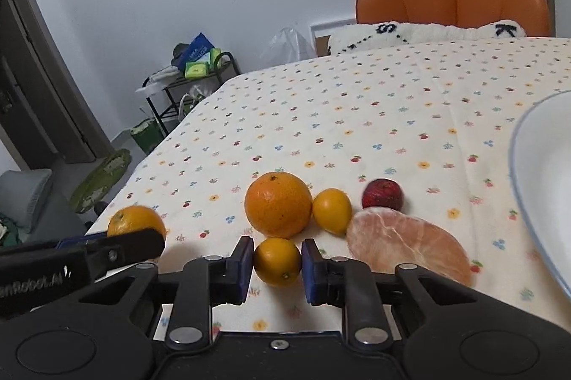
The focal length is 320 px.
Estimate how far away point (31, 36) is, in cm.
185.2
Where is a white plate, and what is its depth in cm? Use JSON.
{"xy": [524, 186], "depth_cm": 11.8}
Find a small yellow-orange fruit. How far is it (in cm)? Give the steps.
Location: (331, 210)
Endpoints: (322, 229), (342, 191)
Span in pixels = sqrt((342 - 322)**2 + (229 - 191)**2) = 43 px
Real span ~ 2.5 cm
Distance from the camera = focal length * real span / span in pixels = 320 * 2.5 / 43 = 18.6 cm
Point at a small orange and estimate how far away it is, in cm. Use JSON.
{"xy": [277, 261], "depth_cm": 12.6}
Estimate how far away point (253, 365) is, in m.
0.049
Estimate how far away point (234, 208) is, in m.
0.236
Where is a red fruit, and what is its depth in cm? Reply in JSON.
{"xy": [382, 194], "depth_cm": 17.4}
